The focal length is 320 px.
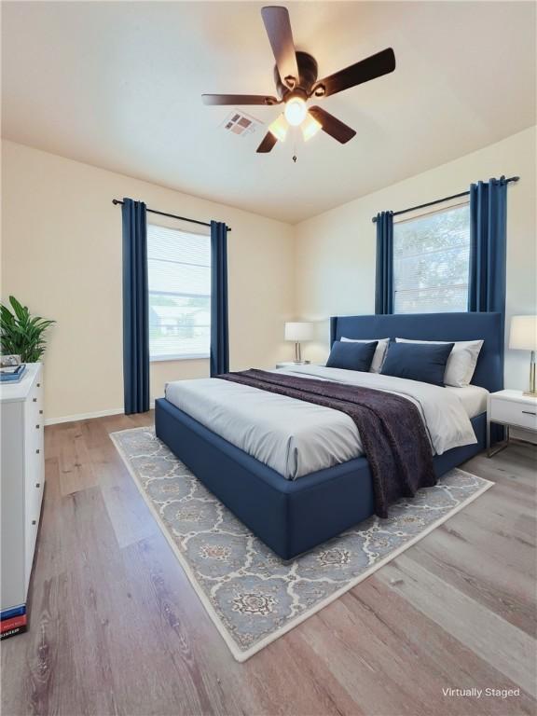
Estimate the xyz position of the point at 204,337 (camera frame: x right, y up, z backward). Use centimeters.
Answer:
(-97, 30, -480)

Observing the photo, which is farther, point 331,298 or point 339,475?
point 331,298

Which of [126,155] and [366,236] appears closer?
[126,155]

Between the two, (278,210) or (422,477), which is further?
(278,210)

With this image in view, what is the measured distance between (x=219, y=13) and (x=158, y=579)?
3081 mm

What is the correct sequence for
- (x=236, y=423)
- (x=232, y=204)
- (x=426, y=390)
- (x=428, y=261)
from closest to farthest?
1. (x=236, y=423)
2. (x=426, y=390)
3. (x=428, y=261)
4. (x=232, y=204)

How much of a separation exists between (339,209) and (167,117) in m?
2.83

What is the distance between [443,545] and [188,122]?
12.1 feet

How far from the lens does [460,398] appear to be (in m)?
2.64

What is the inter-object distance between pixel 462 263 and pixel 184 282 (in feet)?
11.5

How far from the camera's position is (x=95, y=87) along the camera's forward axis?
8.03ft

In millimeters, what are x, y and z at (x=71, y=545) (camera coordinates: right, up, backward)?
(-1026, -978, -1650)

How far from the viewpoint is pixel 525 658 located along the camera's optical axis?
109 centimetres

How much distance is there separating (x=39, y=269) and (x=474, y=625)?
4465 millimetres

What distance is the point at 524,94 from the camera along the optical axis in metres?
2.49

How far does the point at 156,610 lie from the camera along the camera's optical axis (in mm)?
1281

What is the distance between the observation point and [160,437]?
304 centimetres

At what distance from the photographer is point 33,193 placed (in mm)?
3396

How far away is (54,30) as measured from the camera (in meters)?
2.00

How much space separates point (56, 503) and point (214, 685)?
1573mm

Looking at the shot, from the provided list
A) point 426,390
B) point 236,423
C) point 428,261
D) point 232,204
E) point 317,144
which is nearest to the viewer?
point 236,423

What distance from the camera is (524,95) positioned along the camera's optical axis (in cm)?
250

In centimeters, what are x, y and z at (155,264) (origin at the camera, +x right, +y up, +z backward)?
(-153, 127, -429)
